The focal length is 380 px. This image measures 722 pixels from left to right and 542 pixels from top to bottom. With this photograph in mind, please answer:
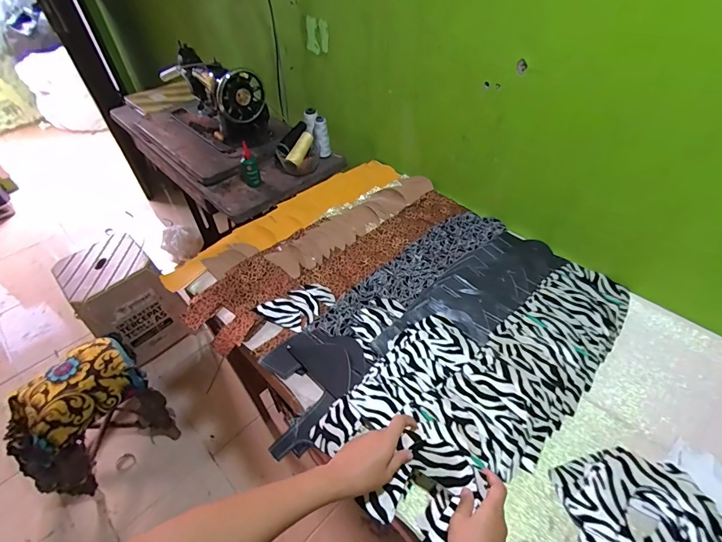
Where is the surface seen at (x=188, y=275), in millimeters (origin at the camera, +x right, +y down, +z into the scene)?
(-369, 10, 810)

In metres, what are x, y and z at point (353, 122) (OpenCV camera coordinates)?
(-0.024, -0.444, 1.132)

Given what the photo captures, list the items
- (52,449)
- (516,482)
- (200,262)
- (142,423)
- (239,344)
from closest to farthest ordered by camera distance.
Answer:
(516,482) < (239,344) < (200,262) < (52,449) < (142,423)

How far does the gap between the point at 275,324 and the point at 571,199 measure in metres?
0.639

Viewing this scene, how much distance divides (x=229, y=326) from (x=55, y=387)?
754 millimetres

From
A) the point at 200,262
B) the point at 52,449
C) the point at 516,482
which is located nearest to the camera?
the point at 516,482

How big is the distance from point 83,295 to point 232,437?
27.58 inches

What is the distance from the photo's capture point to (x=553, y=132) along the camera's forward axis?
730mm

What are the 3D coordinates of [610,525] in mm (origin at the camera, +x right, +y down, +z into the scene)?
(312, 318, 473)

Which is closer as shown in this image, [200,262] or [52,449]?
[200,262]

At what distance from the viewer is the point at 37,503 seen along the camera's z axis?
120.7 centimetres

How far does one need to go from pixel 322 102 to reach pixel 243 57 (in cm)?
39.3

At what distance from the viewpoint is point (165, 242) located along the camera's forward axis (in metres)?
1.835

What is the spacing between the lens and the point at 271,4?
1085mm

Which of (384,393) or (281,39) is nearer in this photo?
(384,393)

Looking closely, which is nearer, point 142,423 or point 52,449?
point 52,449

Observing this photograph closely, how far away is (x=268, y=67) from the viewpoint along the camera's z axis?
1.334 m

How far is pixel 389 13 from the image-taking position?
84.8 cm

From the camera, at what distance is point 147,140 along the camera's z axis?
1237mm

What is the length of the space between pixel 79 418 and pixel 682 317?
145.6cm

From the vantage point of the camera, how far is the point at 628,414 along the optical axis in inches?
23.13

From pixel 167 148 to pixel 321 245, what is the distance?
723 millimetres

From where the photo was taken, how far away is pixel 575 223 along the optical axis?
2.544 feet
